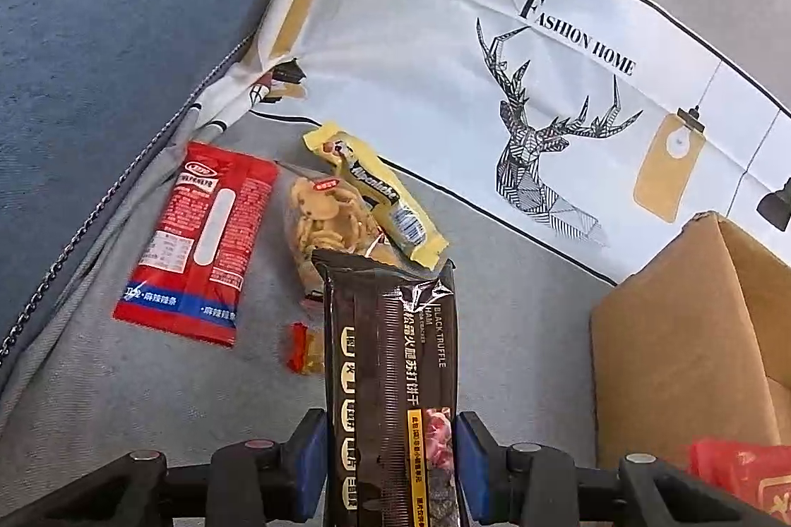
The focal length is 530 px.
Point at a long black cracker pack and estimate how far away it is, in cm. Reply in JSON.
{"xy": [388, 389], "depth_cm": 14.6}
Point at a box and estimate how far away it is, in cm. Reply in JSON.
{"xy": [692, 347], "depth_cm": 26.9}
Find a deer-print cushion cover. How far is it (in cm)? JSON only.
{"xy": [551, 107], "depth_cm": 47.1}
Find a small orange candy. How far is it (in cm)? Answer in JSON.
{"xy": [307, 350], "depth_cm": 26.4}
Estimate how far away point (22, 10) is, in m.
0.131
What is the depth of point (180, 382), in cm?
23.4
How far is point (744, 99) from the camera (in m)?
0.454
